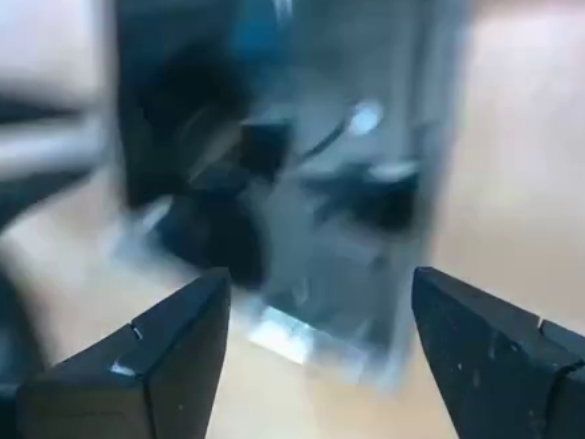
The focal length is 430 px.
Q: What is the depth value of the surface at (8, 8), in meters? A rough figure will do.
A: 0.24 meters
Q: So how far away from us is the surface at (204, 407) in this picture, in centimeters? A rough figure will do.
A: 9 centimeters
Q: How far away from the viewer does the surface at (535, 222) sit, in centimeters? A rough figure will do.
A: 12 centimeters
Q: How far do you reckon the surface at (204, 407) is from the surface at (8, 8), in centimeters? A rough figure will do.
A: 26 centimeters
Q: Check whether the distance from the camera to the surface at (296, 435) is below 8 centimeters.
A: Nope
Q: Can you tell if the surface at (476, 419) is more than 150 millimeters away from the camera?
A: Nope
